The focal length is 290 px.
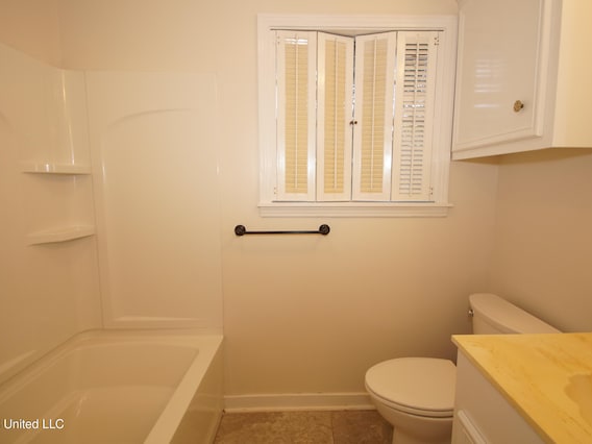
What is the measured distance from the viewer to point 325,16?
147cm

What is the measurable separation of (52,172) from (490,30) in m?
2.03

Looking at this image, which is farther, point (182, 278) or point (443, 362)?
point (182, 278)

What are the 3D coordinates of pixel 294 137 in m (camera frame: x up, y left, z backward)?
(0.46, 0.01, -1.55)

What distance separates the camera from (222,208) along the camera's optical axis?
1.62 m

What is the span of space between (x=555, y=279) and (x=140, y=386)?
6.89 ft

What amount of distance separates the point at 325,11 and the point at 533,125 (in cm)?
115

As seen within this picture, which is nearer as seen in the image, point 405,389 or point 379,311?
point 405,389

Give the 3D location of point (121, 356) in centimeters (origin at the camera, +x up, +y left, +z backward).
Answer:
(-74, 96, -162)

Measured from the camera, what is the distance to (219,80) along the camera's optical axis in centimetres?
154

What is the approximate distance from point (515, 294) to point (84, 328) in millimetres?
2341

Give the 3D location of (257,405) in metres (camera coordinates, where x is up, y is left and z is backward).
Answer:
(-1.10, 0.22, -1.72)

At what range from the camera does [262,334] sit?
1684 mm

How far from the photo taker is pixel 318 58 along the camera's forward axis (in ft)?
4.93

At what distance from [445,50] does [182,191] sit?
5.20 ft

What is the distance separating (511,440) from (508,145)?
0.95 meters

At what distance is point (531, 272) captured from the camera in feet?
4.30

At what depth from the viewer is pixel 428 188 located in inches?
61.8

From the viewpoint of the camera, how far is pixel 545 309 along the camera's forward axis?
1.23m

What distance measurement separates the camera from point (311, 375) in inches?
67.3

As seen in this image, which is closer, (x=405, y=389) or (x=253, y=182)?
(x=405, y=389)
